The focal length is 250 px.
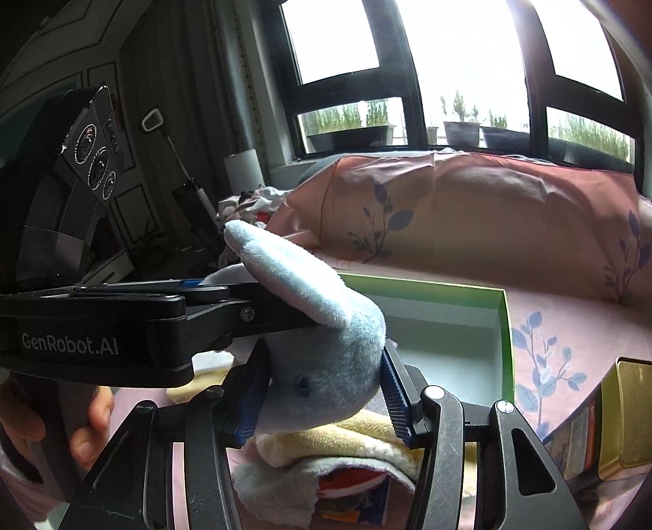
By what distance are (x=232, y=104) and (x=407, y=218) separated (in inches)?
43.47

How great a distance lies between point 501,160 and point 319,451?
583 millimetres

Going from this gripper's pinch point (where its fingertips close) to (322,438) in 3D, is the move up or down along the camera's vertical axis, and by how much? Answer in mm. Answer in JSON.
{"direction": "down", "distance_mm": 75}

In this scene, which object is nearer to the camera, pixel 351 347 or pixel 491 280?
pixel 351 347

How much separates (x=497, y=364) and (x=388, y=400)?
0.801 ft

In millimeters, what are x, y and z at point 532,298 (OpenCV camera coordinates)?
(362, 33, 325)

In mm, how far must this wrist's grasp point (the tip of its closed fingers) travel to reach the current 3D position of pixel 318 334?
39

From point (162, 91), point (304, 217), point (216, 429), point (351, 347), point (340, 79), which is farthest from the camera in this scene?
point (162, 91)

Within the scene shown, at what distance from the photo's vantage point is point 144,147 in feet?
5.17

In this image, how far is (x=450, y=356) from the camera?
0.29 metres

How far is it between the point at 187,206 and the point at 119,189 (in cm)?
127.7

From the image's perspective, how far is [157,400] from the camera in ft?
0.99

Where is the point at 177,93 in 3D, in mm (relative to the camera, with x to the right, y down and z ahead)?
(-956, -1220, 1097)

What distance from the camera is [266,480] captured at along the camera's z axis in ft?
0.55

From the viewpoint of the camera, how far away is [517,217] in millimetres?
360

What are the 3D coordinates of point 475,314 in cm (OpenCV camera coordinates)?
(21.4, 5.0, 30.7)

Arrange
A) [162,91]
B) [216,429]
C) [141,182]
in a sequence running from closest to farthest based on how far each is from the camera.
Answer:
[216,429] < [162,91] < [141,182]

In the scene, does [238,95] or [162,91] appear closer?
[238,95]

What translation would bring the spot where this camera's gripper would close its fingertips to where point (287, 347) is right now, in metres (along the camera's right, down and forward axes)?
(-0.015, -0.009, -0.033)

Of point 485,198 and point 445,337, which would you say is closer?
point 445,337

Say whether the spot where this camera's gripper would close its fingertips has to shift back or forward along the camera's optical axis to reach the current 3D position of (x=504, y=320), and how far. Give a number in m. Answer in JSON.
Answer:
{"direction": "forward", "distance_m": 0.118}

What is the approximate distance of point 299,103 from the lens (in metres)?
1.09

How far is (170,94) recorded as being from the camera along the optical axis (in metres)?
1.13

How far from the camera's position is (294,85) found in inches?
40.55

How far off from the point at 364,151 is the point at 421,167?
77.4 centimetres

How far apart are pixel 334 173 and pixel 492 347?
0.50m

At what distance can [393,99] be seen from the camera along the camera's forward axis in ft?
2.97
